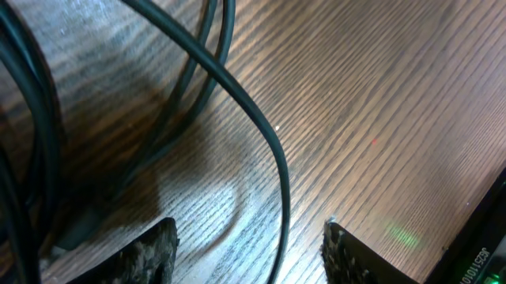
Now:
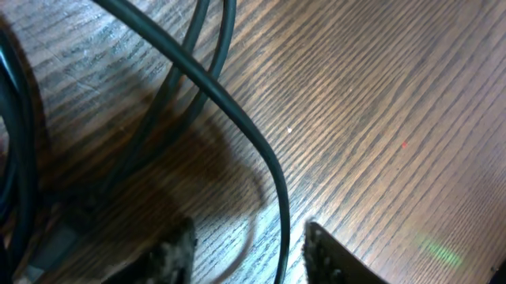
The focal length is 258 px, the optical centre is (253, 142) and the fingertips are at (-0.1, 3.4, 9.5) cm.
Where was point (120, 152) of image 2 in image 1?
[128, 146]
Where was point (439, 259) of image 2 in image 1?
[401, 240]
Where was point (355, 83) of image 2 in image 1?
[334, 87]
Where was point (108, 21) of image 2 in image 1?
[120, 27]
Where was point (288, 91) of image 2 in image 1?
[276, 93]
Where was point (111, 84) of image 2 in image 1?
[121, 86]
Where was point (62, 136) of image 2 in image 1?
[76, 133]
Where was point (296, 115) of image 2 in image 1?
[283, 114]
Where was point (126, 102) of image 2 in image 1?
[135, 102]
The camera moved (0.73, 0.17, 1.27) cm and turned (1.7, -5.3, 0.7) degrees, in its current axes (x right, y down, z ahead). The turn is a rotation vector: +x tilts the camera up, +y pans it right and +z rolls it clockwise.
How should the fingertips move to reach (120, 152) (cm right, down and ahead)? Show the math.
Same point in image 1: (128, 146)
Lens distortion: small
Corrected for the turn = (128, 146) rotated by (-1.7, 5.3, -0.7) degrees = (156, 155)
Parallax in x = 156 - 120 = 36 px
Pixels from centre = 156 - 253 = -97 px
Depth = (focal length * move right - pixels from centre * move ahead) / parallax = (258 * 0.73 - (-97) * 1.27) / 36 = (188.34 - (-123.19)) / 36 = 311.53 / 36 = 8.7 cm
Right of the camera = (x - centre x) * depth / focal length = (120 - 253) * 8.7 / 258 = -4.5 cm
Down from the camera = (y - centre y) * depth / focal length = (152 - 142) * 8.7 / 258 = 0.3 cm
From the fingertips = (right, down, depth) - fingertips = (-4.5, 0.3, 8.7) - (-0.1, 3.4, 9.5) = (-4.4, -3.1, -0.8) cm
Would the fingertips close on that exact spot? no
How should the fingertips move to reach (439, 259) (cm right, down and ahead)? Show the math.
Same point in image 1: (401, 240)
Lens distortion: small
Corrected for the turn = (401, 240) rotated by (-1.7, 5.3, -0.7) degrees = (438, 253)
Parallax in y = 253 - 259 = -6 px, too small to triangulate
Estimated depth: about 17.3 cm
Right of the camera: about 12.7 cm
Down from the camera: about 7.9 cm
From the fingertips = (right, down, depth) - fingertips = (12.7, 7.9, 17.3) - (-0.1, 3.4, 9.5) = (12.8, 4.5, 7.8) cm
Would the fingertips close on that exact spot? no
